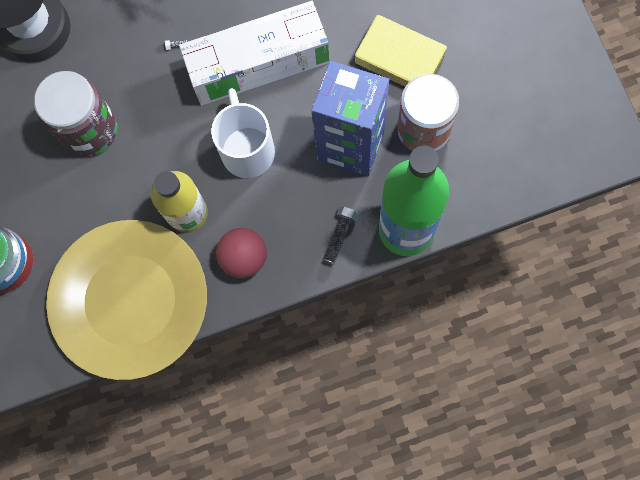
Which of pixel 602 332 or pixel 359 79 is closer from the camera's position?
pixel 359 79

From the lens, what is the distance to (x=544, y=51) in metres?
1.271

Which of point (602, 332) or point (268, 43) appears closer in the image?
point (268, 43)

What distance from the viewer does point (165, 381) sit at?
74.70 inches

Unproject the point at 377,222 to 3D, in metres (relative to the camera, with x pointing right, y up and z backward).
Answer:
(0.078, 0.024, -1.223)

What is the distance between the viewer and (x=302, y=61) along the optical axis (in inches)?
48.95

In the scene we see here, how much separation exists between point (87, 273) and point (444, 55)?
580mm

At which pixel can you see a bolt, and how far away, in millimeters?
(340, 232), 1204 millimeters

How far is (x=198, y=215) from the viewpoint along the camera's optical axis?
1.188 metres

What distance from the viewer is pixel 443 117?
3.733 ft

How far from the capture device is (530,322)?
1.899m

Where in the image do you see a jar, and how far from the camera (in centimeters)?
(75, 113), 114.6 centimeters

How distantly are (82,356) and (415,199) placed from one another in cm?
49.7

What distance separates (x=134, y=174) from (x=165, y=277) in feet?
0.510

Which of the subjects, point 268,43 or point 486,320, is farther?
point 486,320

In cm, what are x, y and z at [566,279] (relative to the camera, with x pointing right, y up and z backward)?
(52.7, -8.4, -191.7)

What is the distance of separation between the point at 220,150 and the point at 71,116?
0.636ft

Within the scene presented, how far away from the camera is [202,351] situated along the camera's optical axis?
1.909 metres

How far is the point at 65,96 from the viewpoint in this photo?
115.2 centimetres
